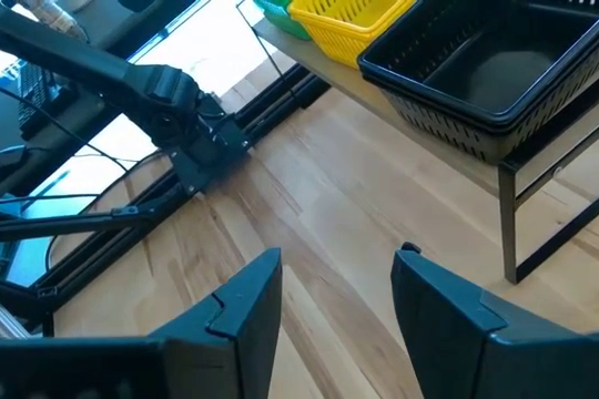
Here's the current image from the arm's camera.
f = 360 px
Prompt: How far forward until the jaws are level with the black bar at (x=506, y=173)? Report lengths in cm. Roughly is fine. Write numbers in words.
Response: Ten centimetres

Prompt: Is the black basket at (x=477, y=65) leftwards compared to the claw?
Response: No

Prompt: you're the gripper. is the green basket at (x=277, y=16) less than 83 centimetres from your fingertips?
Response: Yes

